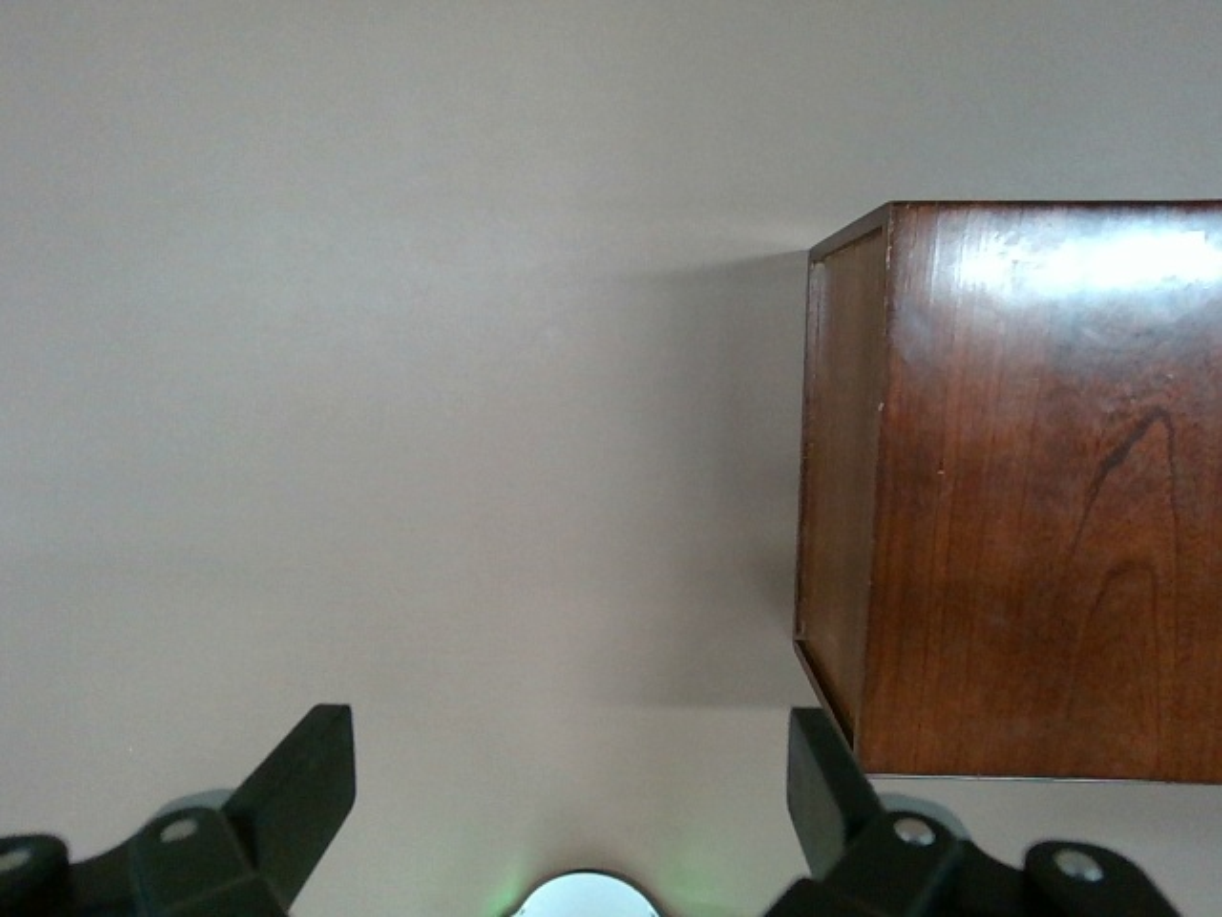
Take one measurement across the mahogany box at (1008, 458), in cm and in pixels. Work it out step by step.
Physical span ≈ 33.9 cm
Endpoints: (1008, 203), (1008, 774)
Apparent span = 774 - 203 = 571 px
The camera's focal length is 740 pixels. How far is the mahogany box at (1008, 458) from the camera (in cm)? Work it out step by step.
Distance from the camera = focal length · physical span / apparent span = 740 · 33.9 / 571 = 43.9 cm
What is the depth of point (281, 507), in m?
0.67
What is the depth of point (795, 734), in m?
0.15
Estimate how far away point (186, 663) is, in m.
0.69
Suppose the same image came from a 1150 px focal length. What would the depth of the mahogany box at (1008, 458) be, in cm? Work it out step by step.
Distance from the camera = focal length · physical span / apparent span = 1150 · 33.9 / 571 = 68.3 cm
